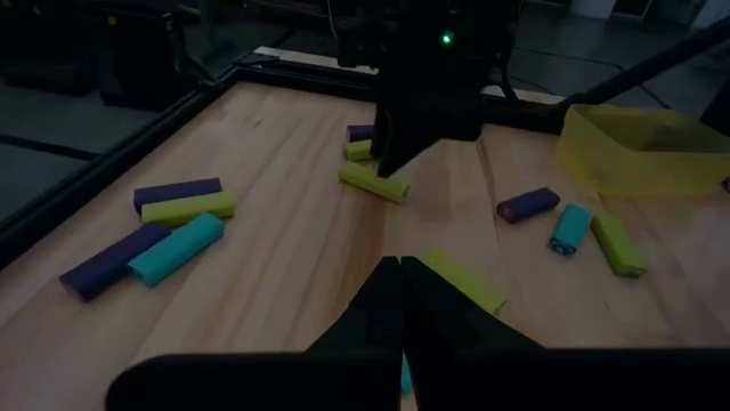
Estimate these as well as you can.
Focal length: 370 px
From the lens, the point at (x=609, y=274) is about 34 centimetres away.
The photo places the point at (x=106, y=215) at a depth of 33 centimetres.
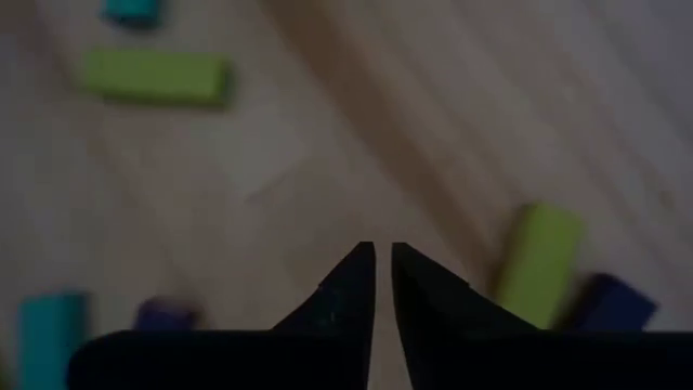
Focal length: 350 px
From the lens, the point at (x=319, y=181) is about 18 centimetres away.
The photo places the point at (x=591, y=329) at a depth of 15 centimetres.
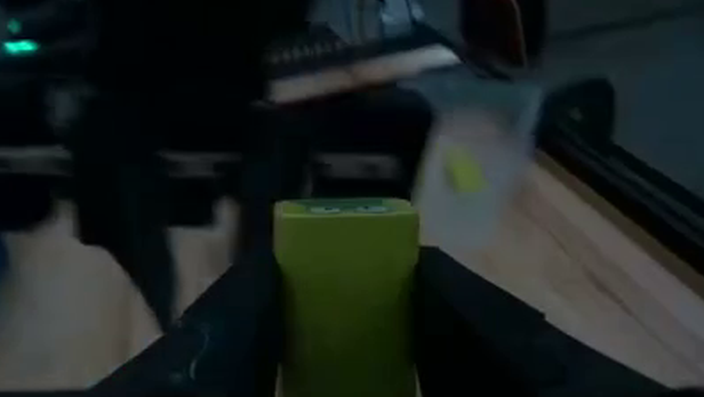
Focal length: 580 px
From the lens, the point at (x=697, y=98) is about 237 centimetres away.
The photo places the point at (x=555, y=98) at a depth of 56 centimetres.
